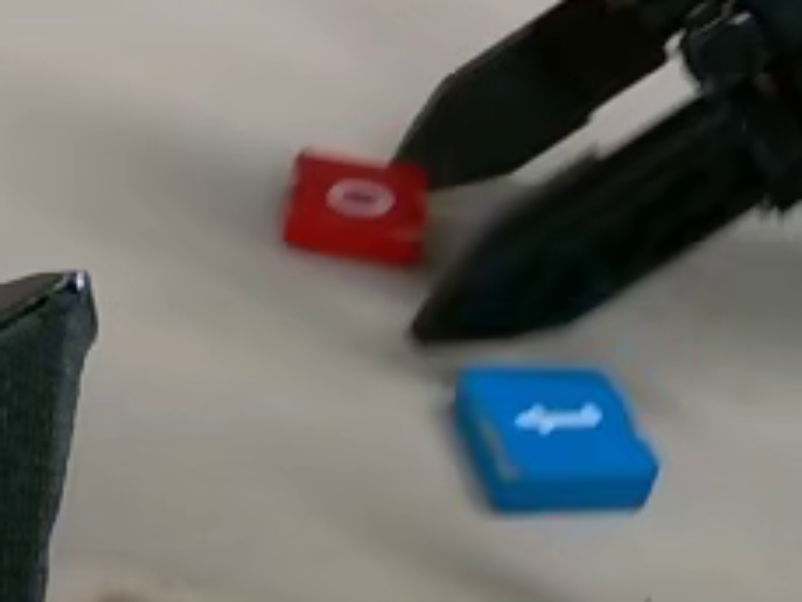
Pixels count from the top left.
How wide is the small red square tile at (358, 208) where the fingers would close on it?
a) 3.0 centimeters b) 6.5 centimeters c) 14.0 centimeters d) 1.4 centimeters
a) 3.0 centimeters
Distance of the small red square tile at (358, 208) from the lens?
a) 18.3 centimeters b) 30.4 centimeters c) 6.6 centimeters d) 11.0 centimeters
b) 30.4 centimeters
